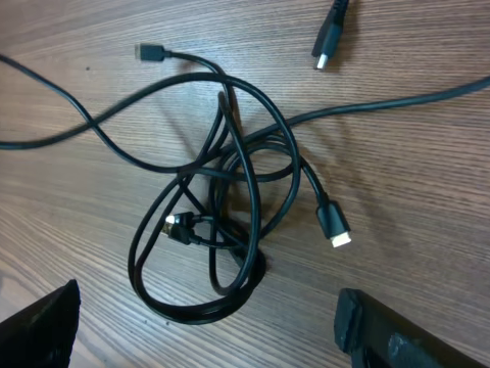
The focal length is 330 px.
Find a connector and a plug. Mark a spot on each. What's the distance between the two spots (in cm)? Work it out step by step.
Connector: at (332, 219), depth: about 23.0 cm
Plug: at (150, 52), depth: about 33.5 cm
Offset across the image: about 21.5 cm
Depth offset = 33.5 - 23.0 = 10.5 cm
Straight-line distance = sqrt(offset across the image^2 + depth offset^2) = sqrt(21.5^2 + 10.5^2) = 23.9 cm
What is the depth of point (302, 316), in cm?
26.1
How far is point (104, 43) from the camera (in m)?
0.38
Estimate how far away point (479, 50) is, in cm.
19.8
